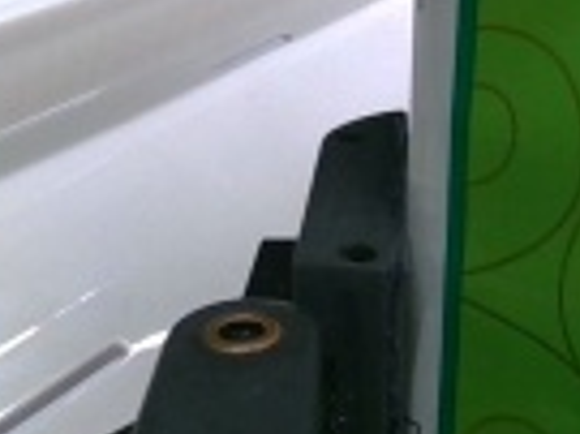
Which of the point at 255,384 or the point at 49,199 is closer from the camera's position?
the point at 255,384

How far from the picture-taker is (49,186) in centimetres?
24.4

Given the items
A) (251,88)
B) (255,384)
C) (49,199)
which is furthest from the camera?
(251,88)

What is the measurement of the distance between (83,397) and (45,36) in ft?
0.29

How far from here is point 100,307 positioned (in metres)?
0.23

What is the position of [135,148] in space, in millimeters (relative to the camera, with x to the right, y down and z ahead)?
(-40, -19, 260)

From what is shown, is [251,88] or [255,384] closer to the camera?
[255,384]

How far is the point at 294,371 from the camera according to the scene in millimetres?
71

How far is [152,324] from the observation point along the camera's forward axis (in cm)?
22.7

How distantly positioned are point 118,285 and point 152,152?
0.147ft

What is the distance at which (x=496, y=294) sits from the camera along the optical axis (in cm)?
7.4

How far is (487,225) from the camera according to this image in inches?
2.89

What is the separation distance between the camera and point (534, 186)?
7.2cm

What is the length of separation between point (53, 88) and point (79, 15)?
0.81 inches

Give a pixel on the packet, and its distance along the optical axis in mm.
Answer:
(577, 174), 71 mm

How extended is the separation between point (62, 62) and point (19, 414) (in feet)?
0.30

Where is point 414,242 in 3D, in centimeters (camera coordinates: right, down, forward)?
(1.1, 0.2, 8.2)

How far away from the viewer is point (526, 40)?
7.0cm
